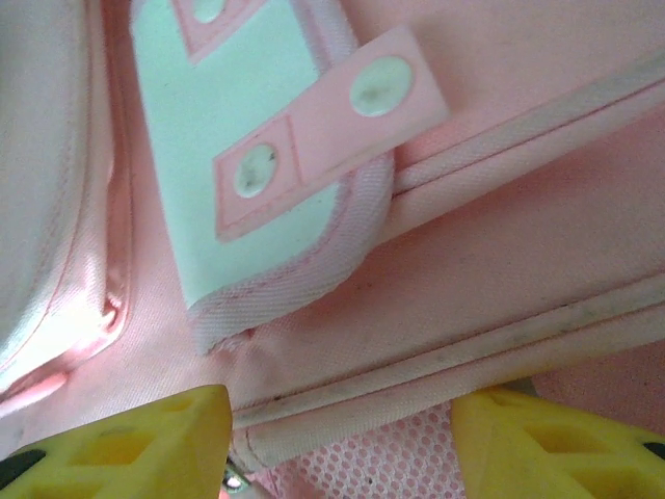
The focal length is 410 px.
I want the one farther from the camera, point (x=152, y=199) or point (x=295, y=482).

point (x=152, y=199)

Point (x=221, y=51) is how far from the camera? In inches, please.

4 in

Check whether the distance from the camera to point (x=192, y=124) exceeds 8 in. Yes or no?

no

What's the depth to point (x=109, y=164)? In inches, please.

5 in

Which is at a greater distance from the camera, point (x=291, y=214) or point (x=36, y=390)?

point (x=36, y=390)

Determine the distance from point (x=295, y=482) to point (x=291, y=214). In inches, please.

3 in

Estimate the real-world distance between point (x=192, y=124) and point (x=36, y=390). In inches, please.

4 in

